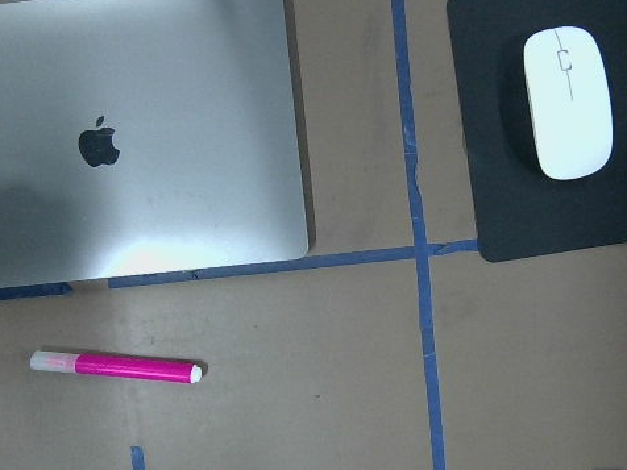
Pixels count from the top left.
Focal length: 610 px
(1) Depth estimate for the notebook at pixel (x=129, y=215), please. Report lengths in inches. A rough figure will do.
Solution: 19 inches
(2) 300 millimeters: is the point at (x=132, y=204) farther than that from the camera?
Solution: yes
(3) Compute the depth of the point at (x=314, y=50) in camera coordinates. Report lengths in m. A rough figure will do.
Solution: 0.48 meters
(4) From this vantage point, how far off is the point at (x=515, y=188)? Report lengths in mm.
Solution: 471 millimeters
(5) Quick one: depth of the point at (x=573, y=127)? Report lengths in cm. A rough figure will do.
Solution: 44 centimeters
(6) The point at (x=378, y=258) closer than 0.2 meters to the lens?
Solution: no
